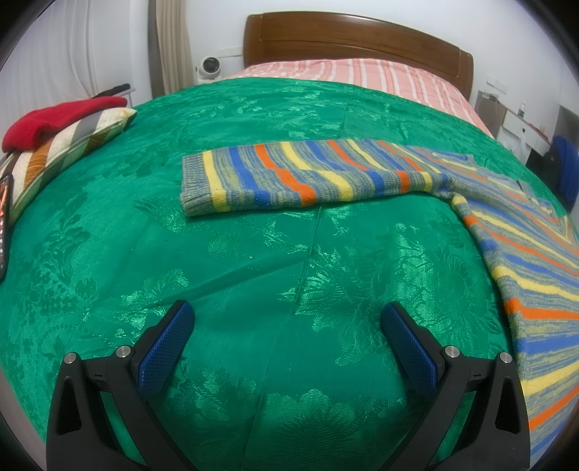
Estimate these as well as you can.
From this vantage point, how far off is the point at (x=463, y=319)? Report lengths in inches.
3.8
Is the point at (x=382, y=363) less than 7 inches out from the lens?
yes
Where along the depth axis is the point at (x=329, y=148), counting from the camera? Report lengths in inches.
8.8
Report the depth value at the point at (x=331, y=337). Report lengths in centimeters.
9.5
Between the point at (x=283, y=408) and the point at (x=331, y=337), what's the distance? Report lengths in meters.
0.040
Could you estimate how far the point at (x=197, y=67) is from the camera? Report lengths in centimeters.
157.2
